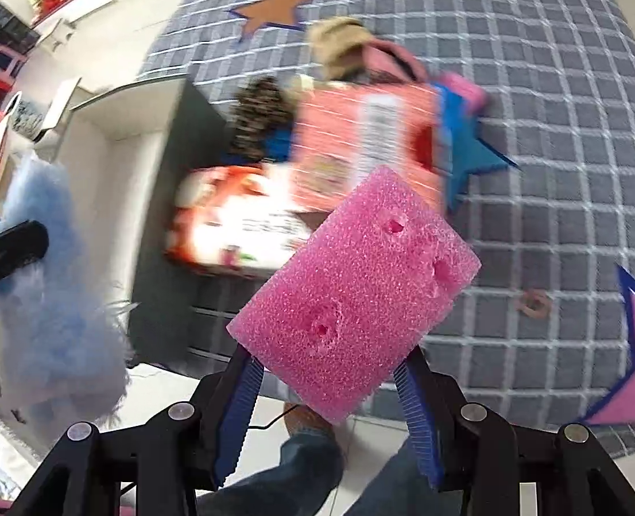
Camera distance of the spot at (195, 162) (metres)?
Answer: 0.337 metres
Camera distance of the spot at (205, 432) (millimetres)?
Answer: 74 millimetres
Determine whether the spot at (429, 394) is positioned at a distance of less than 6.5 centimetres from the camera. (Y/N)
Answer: N
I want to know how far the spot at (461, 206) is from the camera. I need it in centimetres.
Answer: 29.8 centimetres
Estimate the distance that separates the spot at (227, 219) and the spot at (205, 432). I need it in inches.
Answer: 9.0 inches
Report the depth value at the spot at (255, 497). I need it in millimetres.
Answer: 422 millimetres
